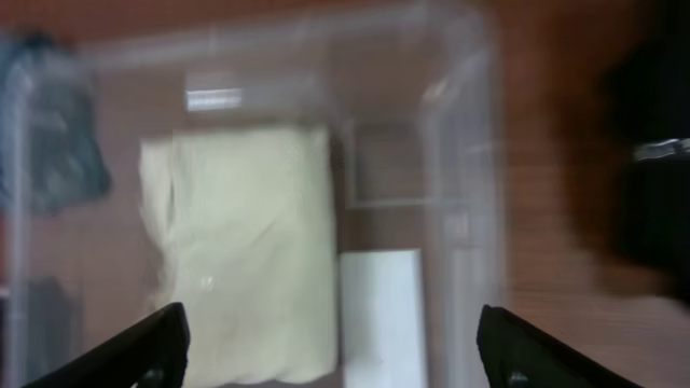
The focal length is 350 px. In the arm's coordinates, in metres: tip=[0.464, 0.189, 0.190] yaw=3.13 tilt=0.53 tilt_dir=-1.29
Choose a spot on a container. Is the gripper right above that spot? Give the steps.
Container: at (380, 70)
Where the gripper would land: (382, 251)
Offset right in the image ≈ -0.002 m
Offset up in the image ≈ 0.159 m
Image right, in the arm's axes = (cos(yaw), sin(yaw)) = (cos(3.13), sin(3.13)) = (-1.000, 0.012)
Image up, in the arm's axes = (-sin(yaw), cos(yaw)) = (-0.012, -1.000)
Move = offset right × image right + offset up × image up = -0.002 × (-1.000, 0.012) + 0.159 × (-0.012, -1.000) = (0.000, -0.159) m
Goal = tip + move = (0.464, 0.189) + (0.000, -0.159) = (0.464, 0.030) m
Length of the move = √(0.000² + (-0.159)²) = 0.159 m
Lined up (within 0.02 m)? 0.159 ≥ 0.02, so no
